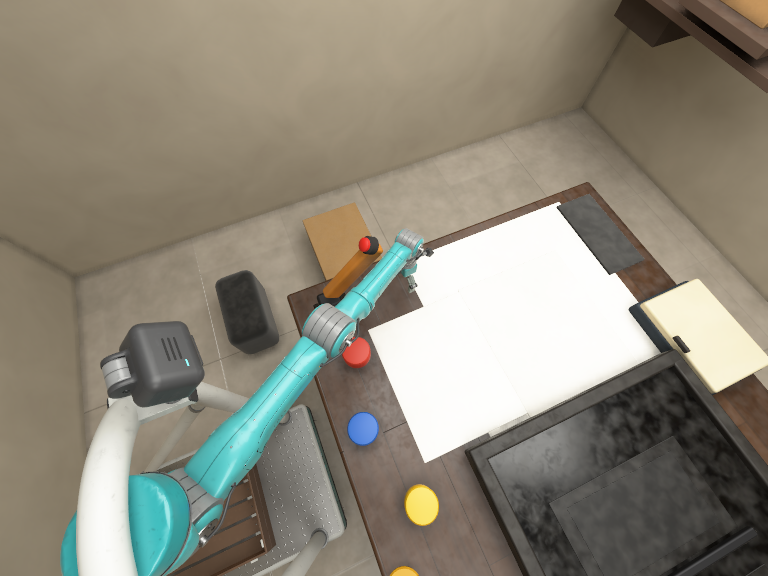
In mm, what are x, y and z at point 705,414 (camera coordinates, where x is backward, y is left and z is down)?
(-1113, -1029, 405)

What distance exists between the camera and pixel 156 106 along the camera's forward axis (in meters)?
1.574

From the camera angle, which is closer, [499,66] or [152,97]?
[152,97]

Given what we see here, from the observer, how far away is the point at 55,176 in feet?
5.437

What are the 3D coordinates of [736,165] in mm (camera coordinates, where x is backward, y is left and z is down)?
(-2039, -2067, -718)

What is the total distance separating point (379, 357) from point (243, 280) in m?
1.048

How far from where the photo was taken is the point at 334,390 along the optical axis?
3.942ft

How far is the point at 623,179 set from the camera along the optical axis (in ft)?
8.358

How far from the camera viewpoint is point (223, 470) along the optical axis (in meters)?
0.641

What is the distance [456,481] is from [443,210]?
1.786 meters

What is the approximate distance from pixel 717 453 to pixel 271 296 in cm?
210.1

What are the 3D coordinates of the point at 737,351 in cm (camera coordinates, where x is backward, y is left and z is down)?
(-115.6, -117.5, 21.1)

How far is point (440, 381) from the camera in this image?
3.949 feet

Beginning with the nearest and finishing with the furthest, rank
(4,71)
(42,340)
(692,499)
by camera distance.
1. (692,499)
2. (4,71)
3. (42,340)

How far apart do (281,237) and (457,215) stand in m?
1.219

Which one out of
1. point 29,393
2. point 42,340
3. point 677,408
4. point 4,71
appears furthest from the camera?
point 42,340

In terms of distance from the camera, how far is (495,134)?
271.7 cm

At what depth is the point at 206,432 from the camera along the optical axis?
1852mm

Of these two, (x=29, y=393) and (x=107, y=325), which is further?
(x=107, y=325)

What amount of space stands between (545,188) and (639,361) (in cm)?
163.7

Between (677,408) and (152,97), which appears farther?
(152,97)

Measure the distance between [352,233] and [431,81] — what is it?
1.010 m

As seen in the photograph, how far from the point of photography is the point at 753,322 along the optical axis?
2.091 metres
